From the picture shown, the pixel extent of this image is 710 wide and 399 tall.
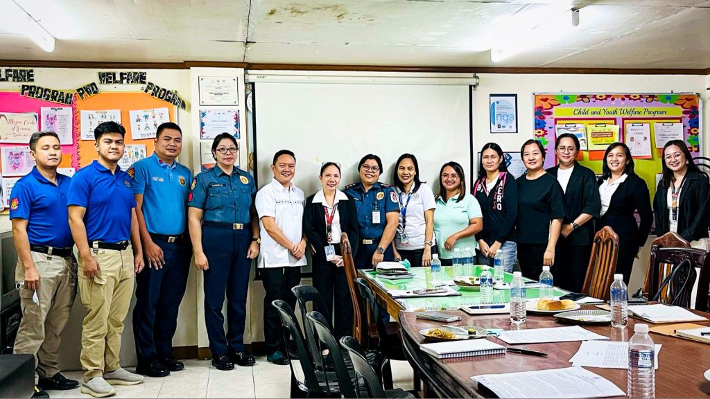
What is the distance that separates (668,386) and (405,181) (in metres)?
3.87

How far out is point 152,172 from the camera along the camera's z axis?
4.82m

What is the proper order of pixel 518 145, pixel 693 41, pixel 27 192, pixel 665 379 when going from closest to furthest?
pixel 665 379 → pixel 27 192 → pixel 693 41 → pixel 518 145

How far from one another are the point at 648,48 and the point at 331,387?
407cm

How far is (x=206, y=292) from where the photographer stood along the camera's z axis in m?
4.99

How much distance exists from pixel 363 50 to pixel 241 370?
9.14 feet

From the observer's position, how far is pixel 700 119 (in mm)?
6098

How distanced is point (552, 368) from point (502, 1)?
8.30 ft

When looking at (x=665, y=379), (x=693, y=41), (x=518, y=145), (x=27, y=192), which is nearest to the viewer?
(x=665, y=379)

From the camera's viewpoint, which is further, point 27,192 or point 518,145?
point 518,145

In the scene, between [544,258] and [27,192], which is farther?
[544,258]

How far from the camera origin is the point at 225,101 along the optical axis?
17.4 feet

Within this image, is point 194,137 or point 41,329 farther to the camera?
point 194,137

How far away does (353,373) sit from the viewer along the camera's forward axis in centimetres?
301

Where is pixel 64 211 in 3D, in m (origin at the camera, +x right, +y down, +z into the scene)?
(-2.06, 0.09, 4.30)

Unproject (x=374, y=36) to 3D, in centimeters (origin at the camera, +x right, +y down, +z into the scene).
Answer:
(14, -122, 454)

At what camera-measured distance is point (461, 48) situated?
4.96m

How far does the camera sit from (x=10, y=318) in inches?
175

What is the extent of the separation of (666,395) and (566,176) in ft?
13.6

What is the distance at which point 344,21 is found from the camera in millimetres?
4113

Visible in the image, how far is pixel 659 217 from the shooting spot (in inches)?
218

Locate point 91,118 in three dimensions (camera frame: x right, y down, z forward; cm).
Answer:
(-225, -69, 518)

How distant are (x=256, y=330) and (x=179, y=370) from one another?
2.65ft
